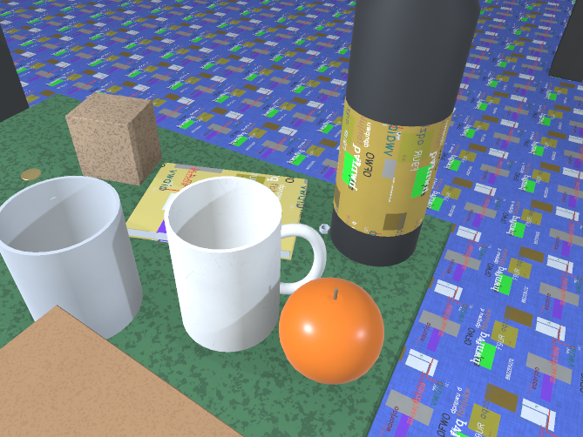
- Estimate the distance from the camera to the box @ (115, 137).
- 20.3 inches
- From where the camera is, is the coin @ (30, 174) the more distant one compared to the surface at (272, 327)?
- yep
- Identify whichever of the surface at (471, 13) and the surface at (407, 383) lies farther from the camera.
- the surface at (407, 383)
